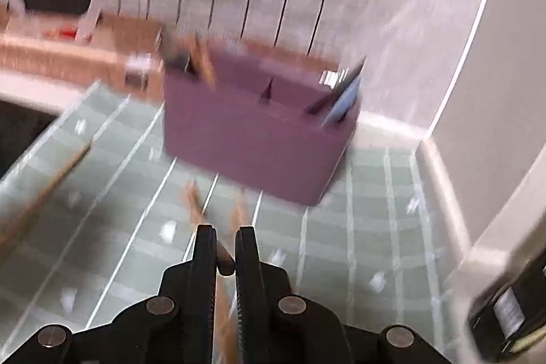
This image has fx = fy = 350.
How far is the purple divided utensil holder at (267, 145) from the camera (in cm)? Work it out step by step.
Real span ~ 18.0 cm
Edges: (164, 90), (343, 153)
Span in pixels = sqrt((343 - 164)**2 + (153 - 90)**2) = 190 px
Depth = focal length * real span / span in pixels = 350 * 18.0 / 190 = 33.2 cm
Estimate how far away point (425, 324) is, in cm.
24.1
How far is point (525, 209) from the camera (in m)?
0.218
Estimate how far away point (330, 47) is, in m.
0.383
